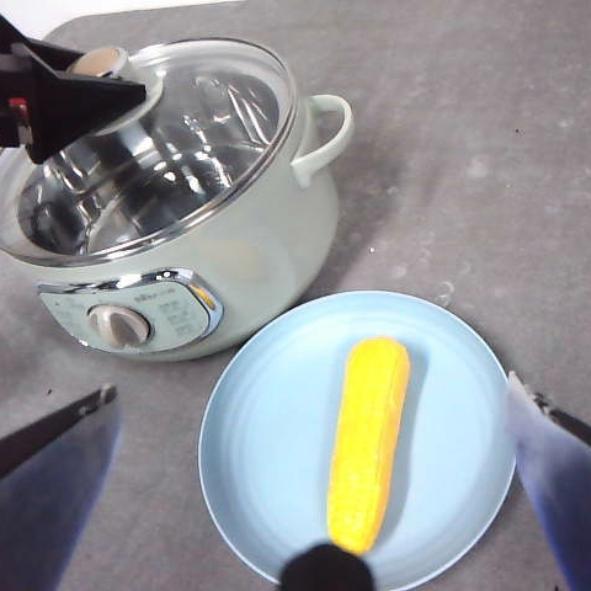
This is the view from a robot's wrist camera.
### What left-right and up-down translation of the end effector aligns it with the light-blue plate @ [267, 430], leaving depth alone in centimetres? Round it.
3 cm to the left and 15 cm down.

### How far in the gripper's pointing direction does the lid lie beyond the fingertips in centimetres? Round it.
Approx. 38 cm.

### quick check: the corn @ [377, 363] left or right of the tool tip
Right.

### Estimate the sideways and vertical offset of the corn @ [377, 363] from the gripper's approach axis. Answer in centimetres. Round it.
4 cm to the right and 9 cm down.

